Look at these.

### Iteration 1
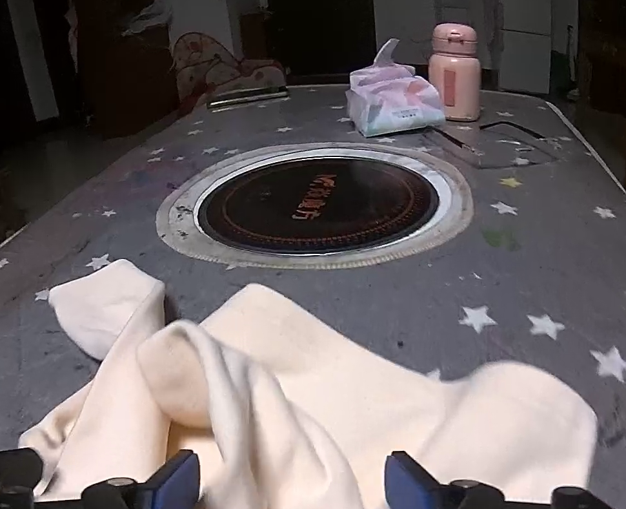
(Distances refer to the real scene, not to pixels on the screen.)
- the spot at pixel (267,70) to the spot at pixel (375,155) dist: 304 cm

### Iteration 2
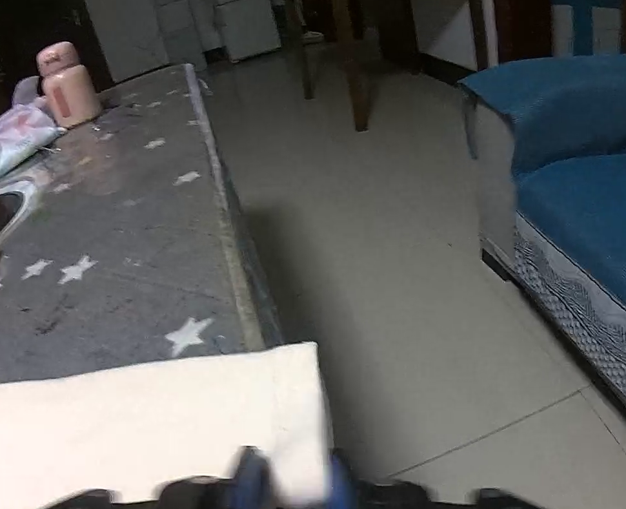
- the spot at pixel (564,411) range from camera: 83 cm
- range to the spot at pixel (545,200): 84 cm
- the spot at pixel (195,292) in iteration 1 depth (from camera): 34 cm

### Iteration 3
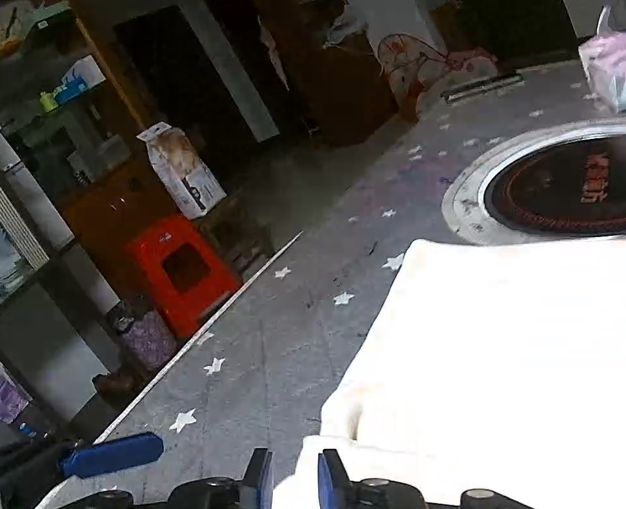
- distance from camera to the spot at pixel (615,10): 323 cm
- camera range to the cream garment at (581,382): 20 cm
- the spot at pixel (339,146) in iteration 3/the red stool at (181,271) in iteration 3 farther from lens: the spot at pixel (339,146) in iteration 3

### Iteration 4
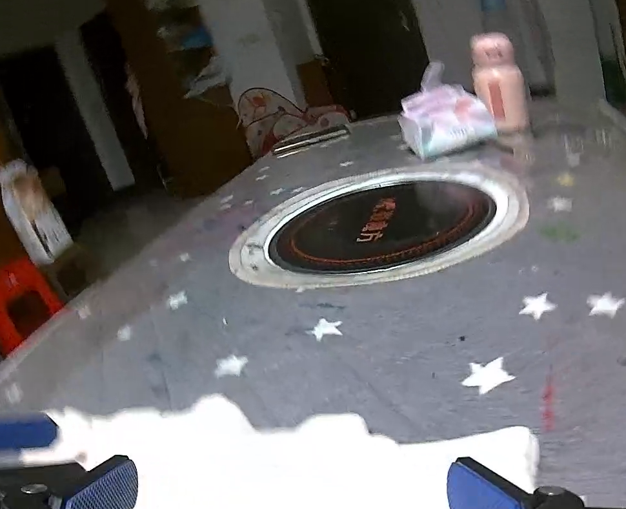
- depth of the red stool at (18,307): 173 cm
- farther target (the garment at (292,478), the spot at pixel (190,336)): the spot at pixel (190,336)
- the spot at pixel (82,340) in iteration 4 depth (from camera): 42 cm
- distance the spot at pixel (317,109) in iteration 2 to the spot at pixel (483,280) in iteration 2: 169 cm
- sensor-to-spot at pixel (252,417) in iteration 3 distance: 31 cm
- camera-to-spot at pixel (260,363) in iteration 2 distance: 17 cm
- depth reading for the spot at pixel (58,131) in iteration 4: 427 cm
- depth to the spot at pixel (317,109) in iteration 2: 259 cm
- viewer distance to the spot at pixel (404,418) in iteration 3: 24 cm
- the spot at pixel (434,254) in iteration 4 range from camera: 38 cm
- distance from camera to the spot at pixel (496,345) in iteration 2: 102 cm
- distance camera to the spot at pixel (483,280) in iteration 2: 121 cm
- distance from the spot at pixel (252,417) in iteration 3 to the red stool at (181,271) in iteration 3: 181 cm
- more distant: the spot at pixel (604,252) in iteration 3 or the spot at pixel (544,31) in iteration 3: the spot at pixel (544,31) in iteration 3
